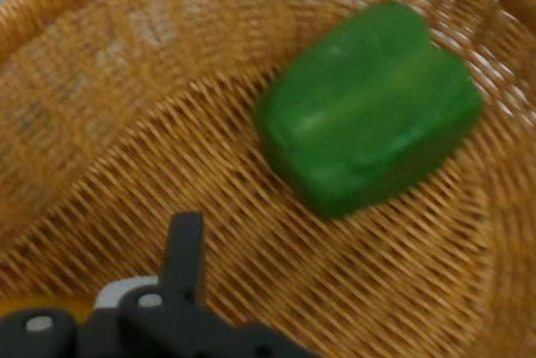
Find the true width of the pepper seen at 368,106. 74 mm
